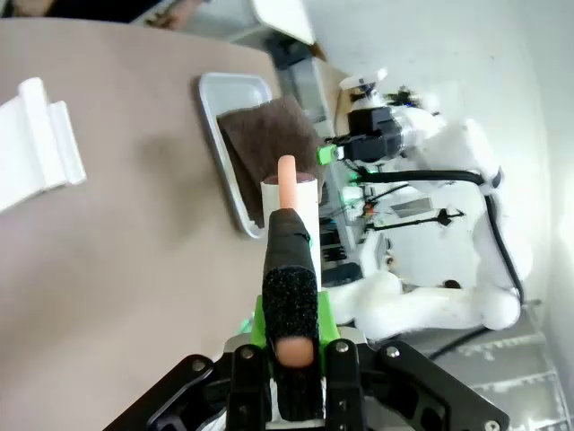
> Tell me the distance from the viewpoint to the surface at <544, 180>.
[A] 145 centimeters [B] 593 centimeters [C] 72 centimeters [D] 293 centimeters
D
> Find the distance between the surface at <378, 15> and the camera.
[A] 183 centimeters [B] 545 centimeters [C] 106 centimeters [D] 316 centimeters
D
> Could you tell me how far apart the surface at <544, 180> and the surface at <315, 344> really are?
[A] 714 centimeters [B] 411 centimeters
B
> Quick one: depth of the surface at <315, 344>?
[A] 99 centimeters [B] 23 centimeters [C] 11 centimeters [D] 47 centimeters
C
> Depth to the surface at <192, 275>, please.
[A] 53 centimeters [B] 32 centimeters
A
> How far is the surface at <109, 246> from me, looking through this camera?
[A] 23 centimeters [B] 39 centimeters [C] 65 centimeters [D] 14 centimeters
B
